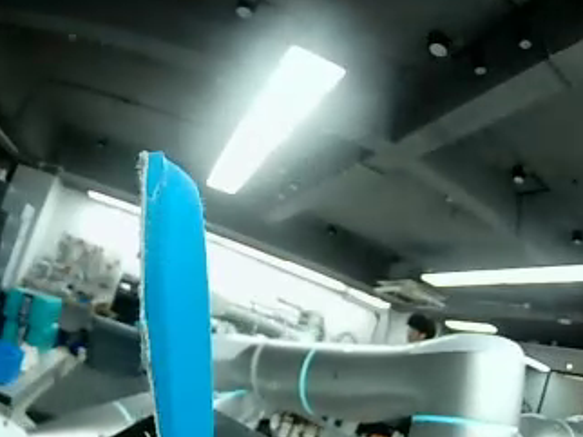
1. State how much farther from the camera the surface at (x=401, y=222) is than the surface at (x=100, y=67). [m]
Measured from the camera, the surface at (x=401, y=222) sits behind the surface at (x=100, y=67) by 1.18 metres.
2. What's the z-distance of the surface at (x=239, y=49) from the camera? [m]
The surface at (x=239, y=49) has a depth from the camera of 2.35 metres.
3. Who's farther from the camera here, the surface at (x=96, y=22) or the surface at (x=466, y=398)?
Of the surface at (x=96, y=22) and the surface at (x=466, y=398), the one farther from the camera is the surface at (x=96, y=22).
4. Estimate the distance between the camera and the surface at (x=493, y=196). [m]
From the viewpoint of this photo, the surface at (x=493, y=196) is 2.90 metres away.
